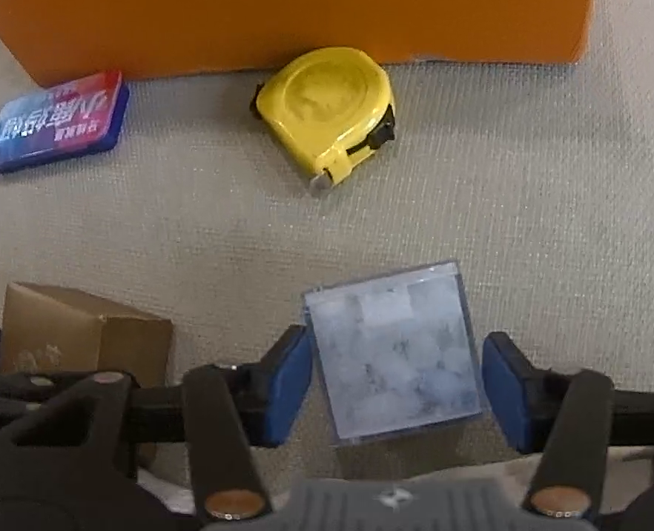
(1) I'd like to know the distance between the surface at x=2, y=278 and the beige sofa cushion @ x=595, y=186. In mm, please. Digits only.
Solution: 270
(2) Estimate the extra distance from the camera to the blue-and-red tin @ x=57, y=130 compared with the beige sofa cushion @ x=595, y=186. In mm, please. Digits only.
Solution: 62
(3) Who's farther from the camera here, the yellow tape measure @ x=328, y=112 or the surface at x=81, y=335?
Solution: yellow tape measure @ x=328, y=112
(4) How far away does the surface at x=152, y=65 sit from the point where this was shot? In mm, please. Digits only.
Solution: 252
(5) What's the depth to the surface at x=266, y=275? In mm, please. Digits only.
Solution: 206
